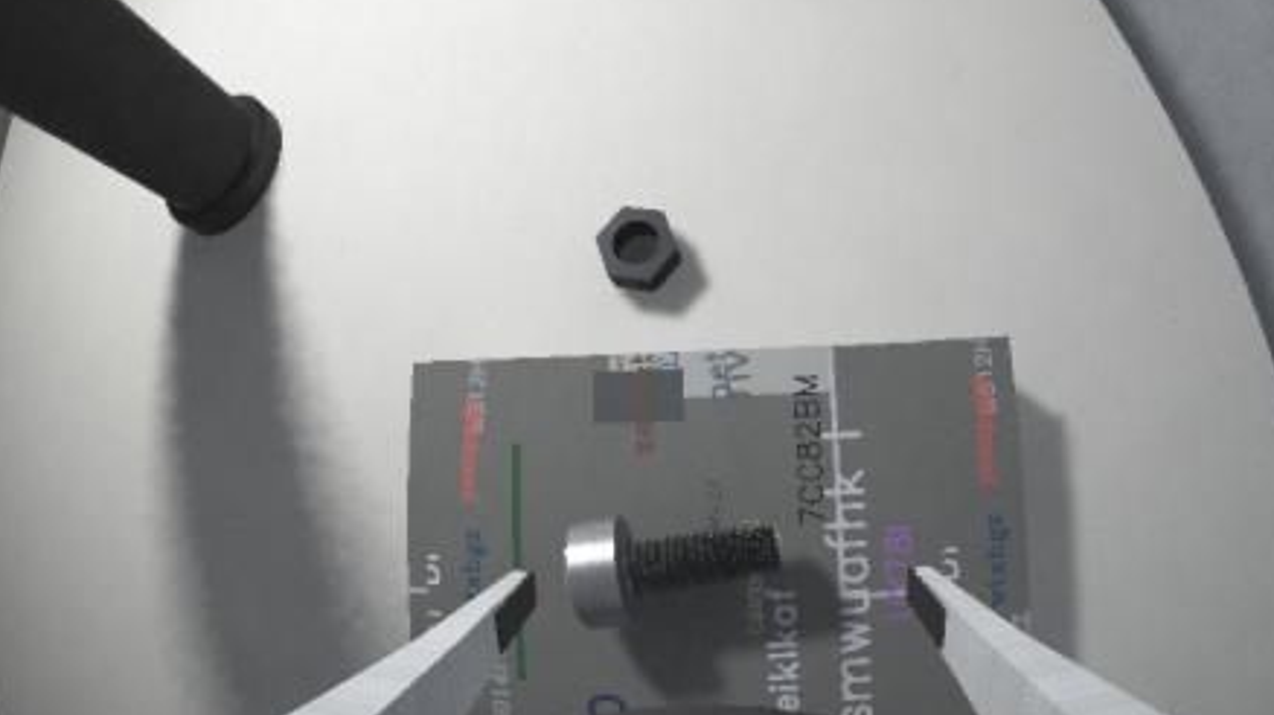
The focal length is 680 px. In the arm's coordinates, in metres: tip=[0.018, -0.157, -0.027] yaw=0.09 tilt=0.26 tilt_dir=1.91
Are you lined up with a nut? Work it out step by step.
Nut: at (638, 228)
Going straight down, the gripper lands at: (734, 568)
Offset right in the image ≈ -0.045 m
Offset up in the image ≈ 0.141 m
Image right, in the arm's axes = (cos(yaw), sin(yaw)) = (cos(0.09), sin(0.09)) = (0.996, 0.090)
Image up, in the arm's axes = (-sin(yaw), cos(yaw)) = (-0.090, 0.996)
Move = offset right * image right + offset up * image up = -0.045 * (0.996, 0.090) + 0.141 * (-0.090, 0.996) = (-0.058, 0.136) m
Target = tip + move = (0.018, -0.157) + (-0.058, 0.136) = (-0.040, -0.021) m
Distance to move = sqrt((-0.058)^2 + 0.136^2) = 0.148 m
Lined up (within 0.02 m)? 0.148 >= 0.02, so no
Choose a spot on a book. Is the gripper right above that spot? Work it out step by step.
Book: at (711, 457)
Going straight down, the gripper lands at: (734, 568)
Offset right in the image ≈ -0.010 m
Offset up in the image ≈ 0.038 m
Image right, in the arm's axes = (cos(yaw), sin(yaw)) = (cos(0.09), sin(0.09)) = (0.996, 0.090)
Image up, in the arm's axes = (-sin(yaw), cos(yaw)) = (-0.090, 0.996)
Move = offset right * image right + offset up * image up = -0.010 * (0.996, 0.090) + 0.038 * (-0.090, 0.996) = (-0.013, 0.037) m
Target = tip + move = (0.018, -0.157) + (-0.013, 0.037) = (0.005, -0.120) m
Distance to move = sqrt((-0.013)^2 + 0.037^2) = 0.039 m
Lined up (within 0.02 m)? 0.039 >= 0.02, so no
